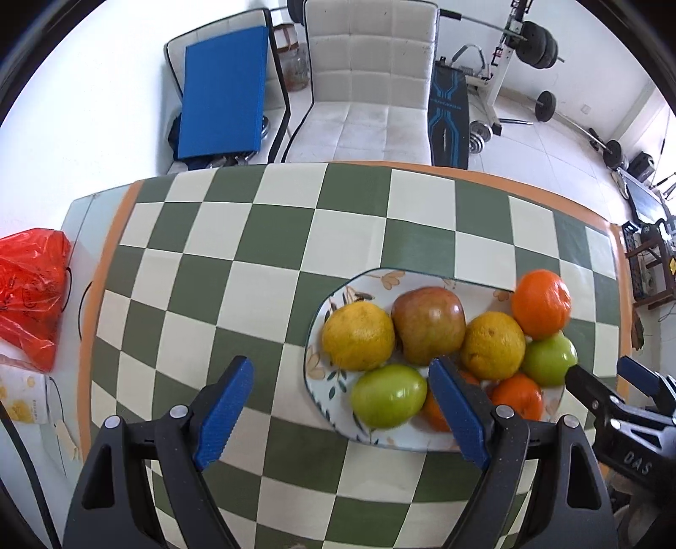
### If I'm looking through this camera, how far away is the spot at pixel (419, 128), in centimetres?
68.6

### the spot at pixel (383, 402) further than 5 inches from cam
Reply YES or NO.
YES

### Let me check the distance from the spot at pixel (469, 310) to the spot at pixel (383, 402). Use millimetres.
125

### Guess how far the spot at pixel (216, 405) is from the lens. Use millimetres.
78

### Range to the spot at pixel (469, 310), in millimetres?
230

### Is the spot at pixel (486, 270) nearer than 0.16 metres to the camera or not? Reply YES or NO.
NO

